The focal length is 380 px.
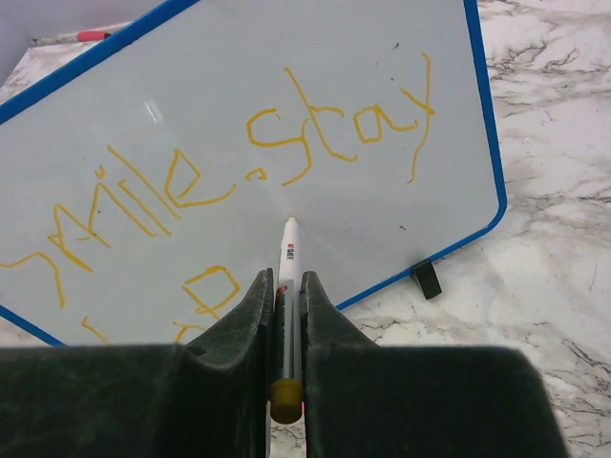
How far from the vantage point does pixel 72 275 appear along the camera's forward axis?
8.18 inches

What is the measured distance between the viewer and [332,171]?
207mm

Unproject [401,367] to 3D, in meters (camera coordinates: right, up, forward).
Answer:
(0.008, -0.012, 0.034)

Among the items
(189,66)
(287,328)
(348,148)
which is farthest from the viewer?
(348,148)

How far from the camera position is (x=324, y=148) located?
0.198m

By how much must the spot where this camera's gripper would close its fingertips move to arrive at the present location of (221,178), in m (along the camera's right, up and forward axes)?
(-0.039, 0.047, 0.043)

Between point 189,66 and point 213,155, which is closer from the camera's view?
point 189,66

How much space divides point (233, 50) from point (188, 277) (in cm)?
12.9

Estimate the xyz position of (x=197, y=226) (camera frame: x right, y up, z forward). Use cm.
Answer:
(-6.1, 0.3, 20.5)

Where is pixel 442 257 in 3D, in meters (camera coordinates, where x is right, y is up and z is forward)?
(0.102, -0.019, 0.285)

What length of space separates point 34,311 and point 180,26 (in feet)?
0.596

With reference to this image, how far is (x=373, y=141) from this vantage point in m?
0.204

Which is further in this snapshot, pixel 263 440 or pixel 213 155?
pixel 213 155

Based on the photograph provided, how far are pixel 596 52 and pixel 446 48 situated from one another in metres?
0.233

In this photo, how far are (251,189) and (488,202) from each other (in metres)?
0.159

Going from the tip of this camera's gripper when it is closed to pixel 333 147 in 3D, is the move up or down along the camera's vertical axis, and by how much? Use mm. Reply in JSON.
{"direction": "up", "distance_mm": 64}

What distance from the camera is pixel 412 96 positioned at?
0.195 m

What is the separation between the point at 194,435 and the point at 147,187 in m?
0.162

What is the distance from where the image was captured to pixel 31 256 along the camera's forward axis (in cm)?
19.6

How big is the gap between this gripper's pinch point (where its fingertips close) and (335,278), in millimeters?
110

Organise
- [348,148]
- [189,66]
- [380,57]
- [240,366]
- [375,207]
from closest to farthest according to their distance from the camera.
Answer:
[240,366], [189,66], [380,57], [348,148], [375,207]

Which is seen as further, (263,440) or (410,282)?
(410,282)

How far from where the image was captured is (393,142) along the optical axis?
0.207 m

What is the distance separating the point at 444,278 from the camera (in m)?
0.279

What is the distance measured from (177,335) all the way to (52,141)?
0.141 meters

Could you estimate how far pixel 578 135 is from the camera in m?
0.294

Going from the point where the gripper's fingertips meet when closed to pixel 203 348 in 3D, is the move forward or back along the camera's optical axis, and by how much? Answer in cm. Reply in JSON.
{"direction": "back", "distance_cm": 7.2}
